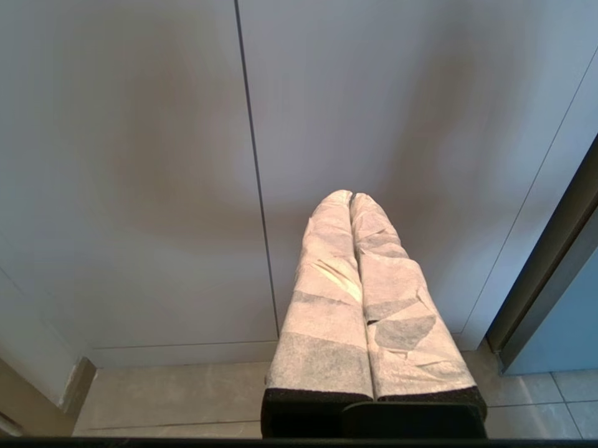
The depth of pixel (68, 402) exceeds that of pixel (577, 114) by 39.7 cm.
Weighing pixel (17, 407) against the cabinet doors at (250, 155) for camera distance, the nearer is the cabinet doors at (250, 155).
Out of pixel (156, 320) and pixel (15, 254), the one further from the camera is pixel (156, 320).
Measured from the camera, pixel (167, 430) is 99.8 cm away.
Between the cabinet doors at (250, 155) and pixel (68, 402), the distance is 81.1 cm.
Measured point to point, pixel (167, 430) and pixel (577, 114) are 108.1 cm apart.
